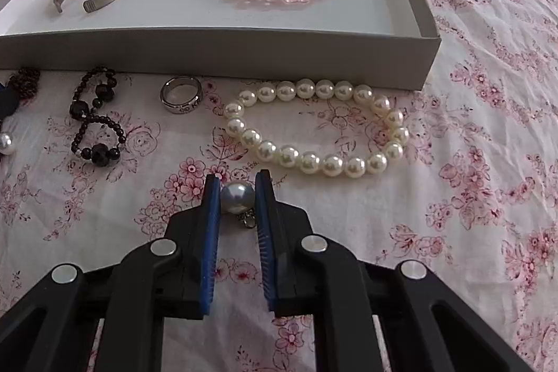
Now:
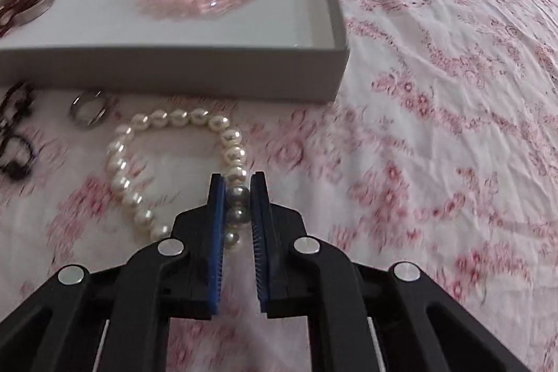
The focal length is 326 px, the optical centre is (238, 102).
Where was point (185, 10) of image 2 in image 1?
[269, 0]
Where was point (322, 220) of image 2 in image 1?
[420, 199]
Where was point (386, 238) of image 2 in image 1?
[474, 215]
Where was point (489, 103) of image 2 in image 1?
[549, 97]
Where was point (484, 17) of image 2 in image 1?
[537, 15]
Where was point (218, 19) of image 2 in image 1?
[303, 8]
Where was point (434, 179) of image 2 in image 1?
[509, 163]
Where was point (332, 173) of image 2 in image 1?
[425, 156]
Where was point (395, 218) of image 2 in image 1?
[481, 198]
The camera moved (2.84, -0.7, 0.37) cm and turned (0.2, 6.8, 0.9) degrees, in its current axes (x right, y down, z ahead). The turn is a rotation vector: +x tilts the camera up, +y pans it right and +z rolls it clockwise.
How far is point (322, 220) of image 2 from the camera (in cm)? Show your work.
Match in image 1: (420, 199)
Lens distortion: too large to triangulate
Depth ~ 11.8 cm
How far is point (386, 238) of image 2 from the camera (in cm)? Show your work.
Match in image 1: (474, 215)
Lens distortion: too large to triangulate
Depth ~ 11.1 cm
